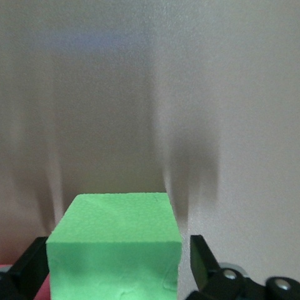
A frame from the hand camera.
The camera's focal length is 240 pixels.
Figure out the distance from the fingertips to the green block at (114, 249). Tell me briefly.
The gap between the jaw tips and the green block at (114, 249) is about 6 centimeters.
